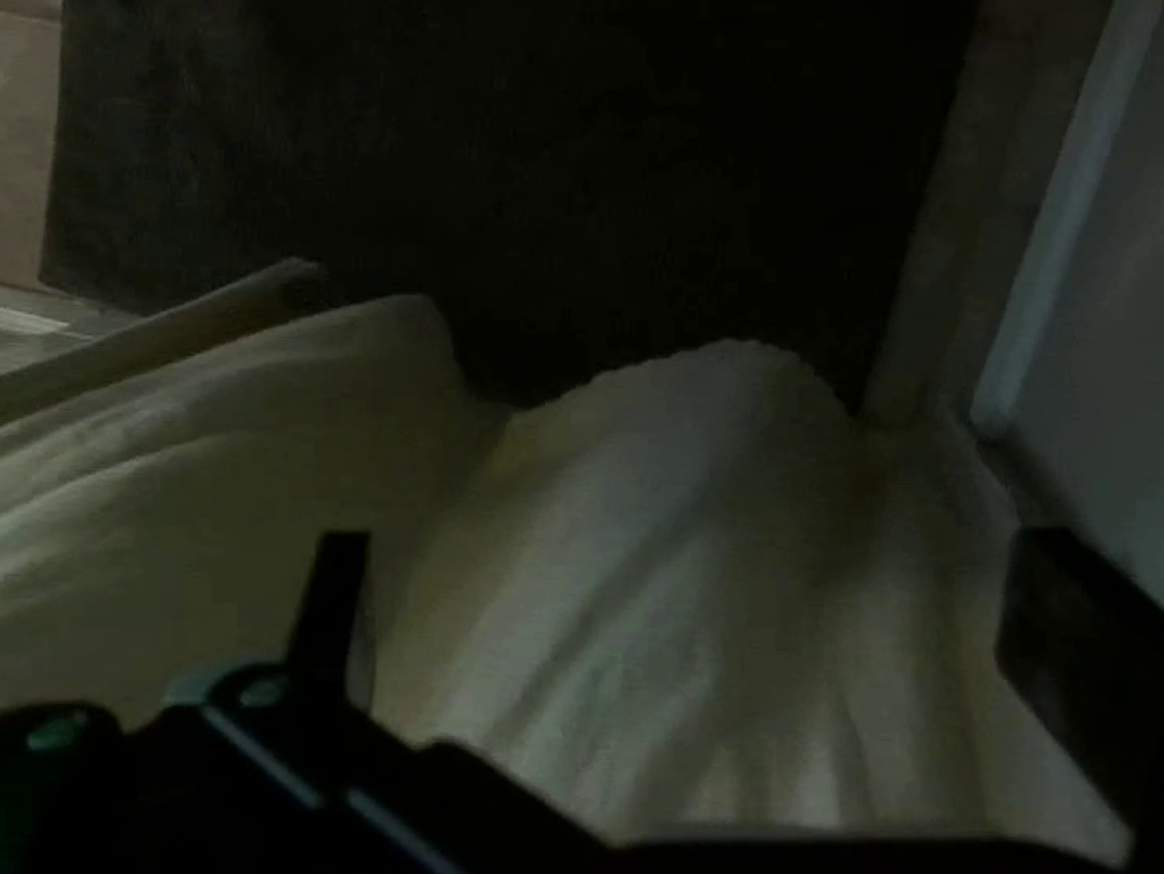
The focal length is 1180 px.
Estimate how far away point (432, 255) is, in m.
1.193
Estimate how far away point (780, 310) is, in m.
1.141
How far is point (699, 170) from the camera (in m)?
1.116
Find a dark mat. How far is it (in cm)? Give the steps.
Position in the image: (485, 122)
Edges: (63, 64), (932, 161)
Span in the image = √((932 - 63)² + (161 - 64)²) = 874 px
Physical span ≈ 85.5 cm
Distance = focal length · physical span / span in the image = 1180 · 85.5 / 874 = 115.4 cm
